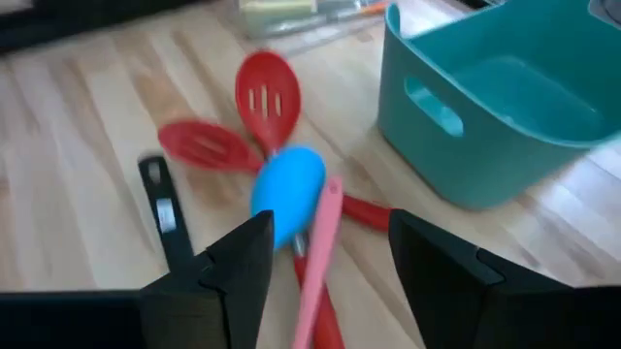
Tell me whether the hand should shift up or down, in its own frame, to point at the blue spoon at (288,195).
down

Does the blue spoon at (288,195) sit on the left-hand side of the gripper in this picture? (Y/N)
Y

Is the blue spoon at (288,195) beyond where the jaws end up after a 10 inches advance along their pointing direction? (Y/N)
N

